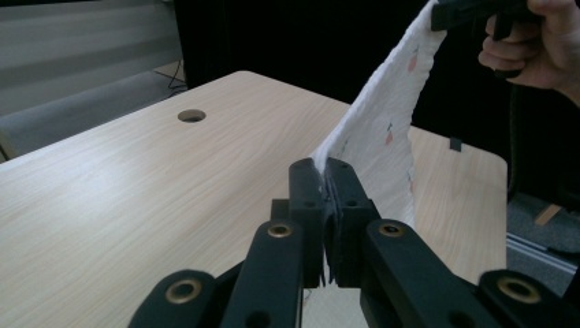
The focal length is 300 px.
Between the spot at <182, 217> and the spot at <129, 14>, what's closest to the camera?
The spot at <182, 217>.

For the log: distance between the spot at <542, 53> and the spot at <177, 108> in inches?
20.8 inches.

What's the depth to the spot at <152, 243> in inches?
12.4 inches.

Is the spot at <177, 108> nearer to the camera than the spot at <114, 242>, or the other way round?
The spot at <114, 242>.

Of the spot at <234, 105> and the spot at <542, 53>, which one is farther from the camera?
The spot at <234, 105>.

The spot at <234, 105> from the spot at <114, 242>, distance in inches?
13.5 inches.

